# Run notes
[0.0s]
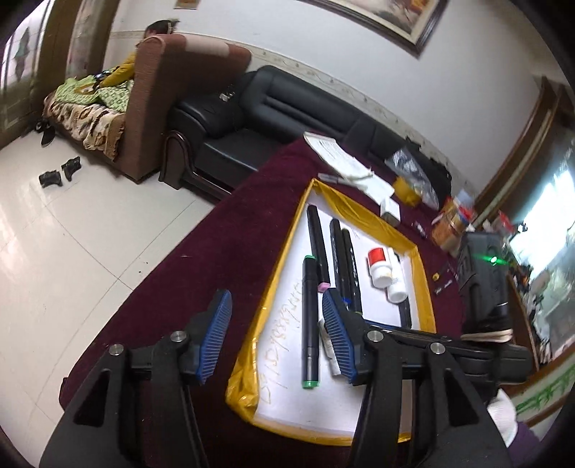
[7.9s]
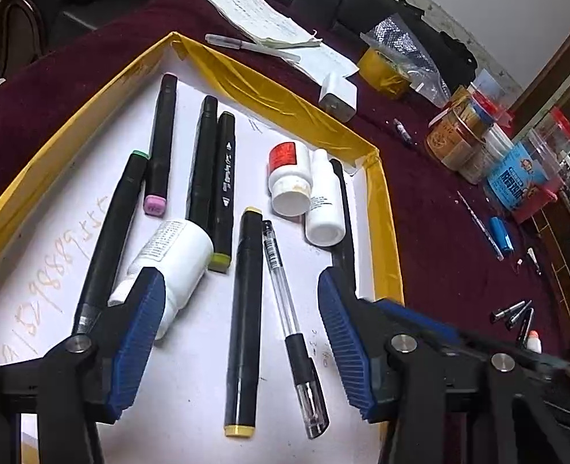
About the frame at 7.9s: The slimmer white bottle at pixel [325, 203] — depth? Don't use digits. twenty-seven centimetres
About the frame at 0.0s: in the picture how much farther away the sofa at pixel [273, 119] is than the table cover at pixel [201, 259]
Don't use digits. one hundred thirteen centimetres
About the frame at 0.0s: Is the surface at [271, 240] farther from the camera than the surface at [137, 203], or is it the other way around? the surface at [137, 203]
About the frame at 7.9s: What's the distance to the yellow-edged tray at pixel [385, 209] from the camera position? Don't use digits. twenty-nine centimetres
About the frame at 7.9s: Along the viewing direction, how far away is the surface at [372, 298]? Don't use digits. twenty-six centimetres
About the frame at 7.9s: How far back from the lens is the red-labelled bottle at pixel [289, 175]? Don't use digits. twenty-six centimetres
